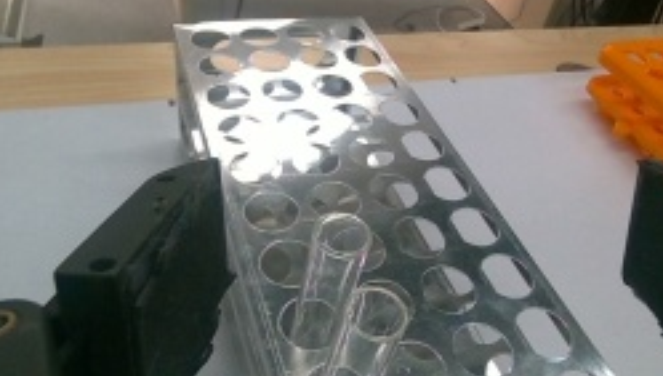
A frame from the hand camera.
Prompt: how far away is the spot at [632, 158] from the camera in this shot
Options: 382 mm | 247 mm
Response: 382 mm

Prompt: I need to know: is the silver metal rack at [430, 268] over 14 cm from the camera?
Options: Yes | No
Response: Yes

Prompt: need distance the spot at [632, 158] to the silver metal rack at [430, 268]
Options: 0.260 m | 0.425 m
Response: 0.260 m

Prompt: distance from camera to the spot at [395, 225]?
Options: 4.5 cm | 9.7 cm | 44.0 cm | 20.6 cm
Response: 20.6 cm

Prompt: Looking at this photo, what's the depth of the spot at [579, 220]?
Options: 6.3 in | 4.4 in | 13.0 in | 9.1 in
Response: 13.0 in

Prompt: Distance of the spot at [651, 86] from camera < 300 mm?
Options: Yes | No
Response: No

